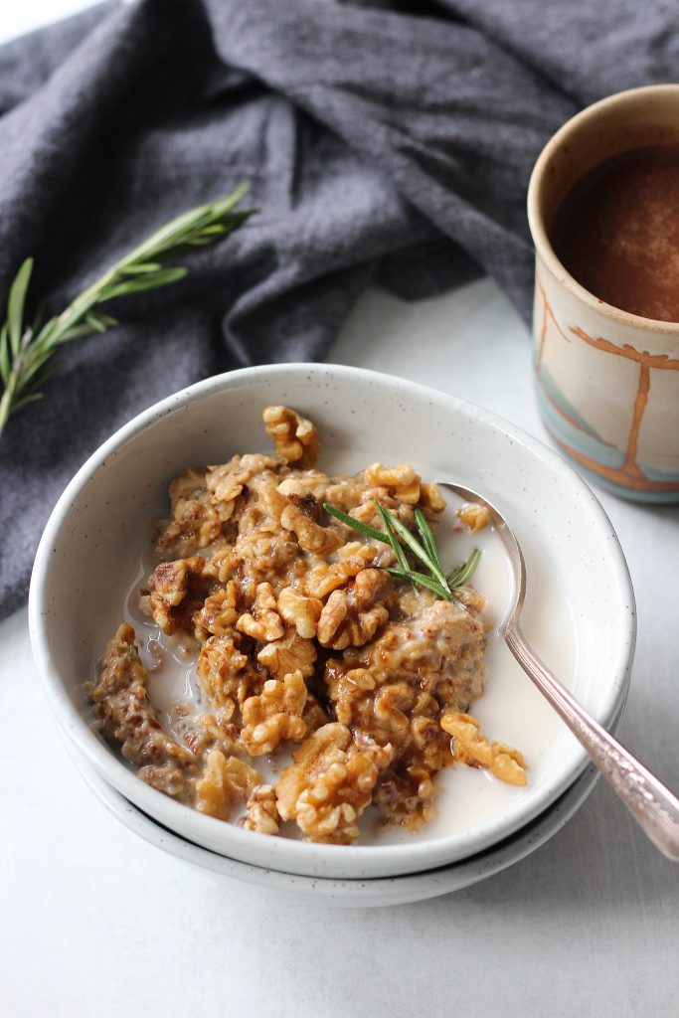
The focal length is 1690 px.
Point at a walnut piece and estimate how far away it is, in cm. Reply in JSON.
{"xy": [330, 783], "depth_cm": 40.3}
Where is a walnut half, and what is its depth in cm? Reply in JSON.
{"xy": [482, 750], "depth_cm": 41.5}
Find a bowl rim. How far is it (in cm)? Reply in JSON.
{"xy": [289, 847], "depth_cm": 39.0}
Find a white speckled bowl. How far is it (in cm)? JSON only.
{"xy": [368, 433], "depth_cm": 47.9}
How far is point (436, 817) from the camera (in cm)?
41.5
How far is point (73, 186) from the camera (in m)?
0.557
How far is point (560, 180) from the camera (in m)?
0.489
